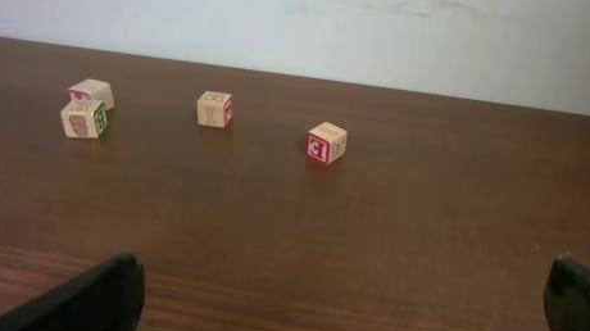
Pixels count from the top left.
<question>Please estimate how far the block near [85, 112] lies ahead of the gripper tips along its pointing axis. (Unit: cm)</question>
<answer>about 31.0cm</answer>
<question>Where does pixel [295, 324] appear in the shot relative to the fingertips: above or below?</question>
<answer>below</answer>
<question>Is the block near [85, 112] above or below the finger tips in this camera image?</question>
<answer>above</answer>
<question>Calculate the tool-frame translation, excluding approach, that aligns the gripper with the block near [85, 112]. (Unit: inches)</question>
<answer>left by 10.3in, down by 3.6in</answer>
